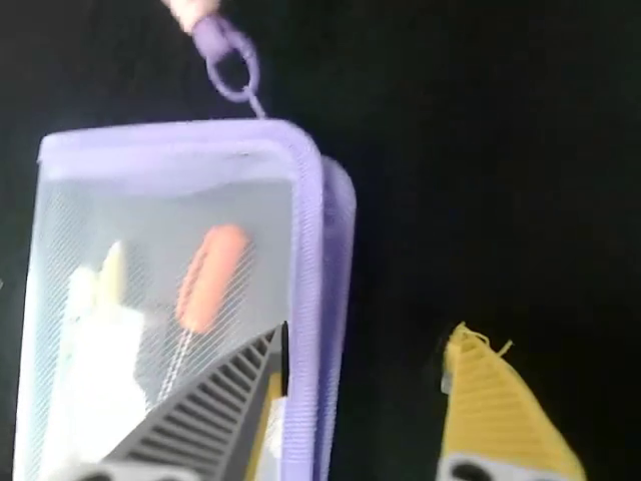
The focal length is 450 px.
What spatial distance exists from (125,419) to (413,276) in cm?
12.7

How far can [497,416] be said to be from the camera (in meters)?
0.091

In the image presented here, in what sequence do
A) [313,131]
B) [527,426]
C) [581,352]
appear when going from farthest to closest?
[313,131]
[581,352]
[527,426]

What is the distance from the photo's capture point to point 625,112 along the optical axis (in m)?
0.126

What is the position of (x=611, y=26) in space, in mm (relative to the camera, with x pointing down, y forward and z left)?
(-60, 130, -87)

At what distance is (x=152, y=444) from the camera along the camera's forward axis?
8.0 cm

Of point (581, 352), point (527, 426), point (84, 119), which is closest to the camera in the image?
point (527, 426)

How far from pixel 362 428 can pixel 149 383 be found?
0.276 feet

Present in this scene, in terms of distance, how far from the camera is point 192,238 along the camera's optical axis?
6.88 inches

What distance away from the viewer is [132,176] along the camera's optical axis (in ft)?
0.616

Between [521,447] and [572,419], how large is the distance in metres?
0.055

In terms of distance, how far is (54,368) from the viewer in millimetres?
200

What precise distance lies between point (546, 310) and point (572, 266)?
0.014 metres

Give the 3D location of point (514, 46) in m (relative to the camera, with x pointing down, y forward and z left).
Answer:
(-0.059, 0.142, -0.064)

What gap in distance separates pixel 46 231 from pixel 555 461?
0.690ft

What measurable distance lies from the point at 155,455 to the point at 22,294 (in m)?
0.213

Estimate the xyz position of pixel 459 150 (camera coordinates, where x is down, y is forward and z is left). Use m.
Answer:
(-0.027, 0.146, -0.048)

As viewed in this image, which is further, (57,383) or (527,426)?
(57,383)

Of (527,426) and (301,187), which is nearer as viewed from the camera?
(527,426)

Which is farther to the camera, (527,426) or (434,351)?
(434,351)

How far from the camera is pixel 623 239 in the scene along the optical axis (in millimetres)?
123

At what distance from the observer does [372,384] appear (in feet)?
0.496

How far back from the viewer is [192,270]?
0.173m
